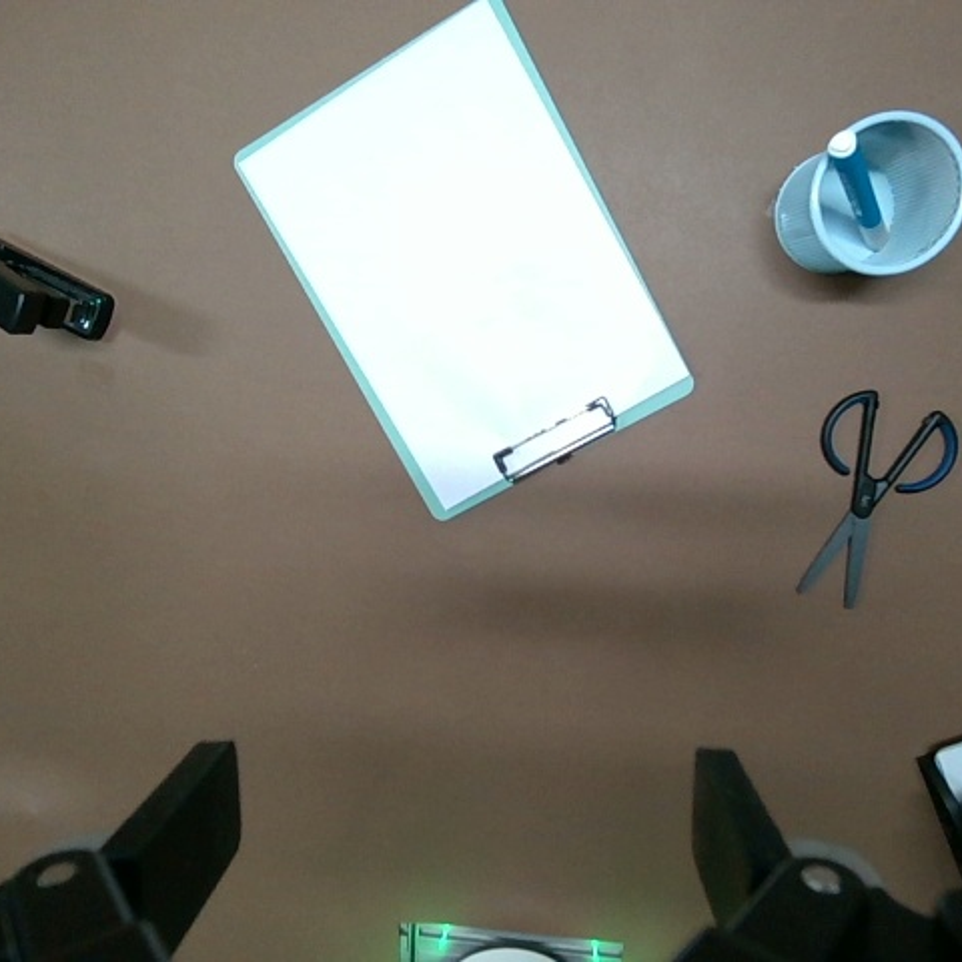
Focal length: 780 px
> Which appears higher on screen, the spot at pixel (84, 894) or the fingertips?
The fingertips.
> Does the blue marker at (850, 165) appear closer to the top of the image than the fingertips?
Yes.
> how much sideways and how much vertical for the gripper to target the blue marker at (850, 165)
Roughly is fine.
198 mm right; 207 mm up.
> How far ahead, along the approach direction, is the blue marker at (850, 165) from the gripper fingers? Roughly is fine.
294 mm.
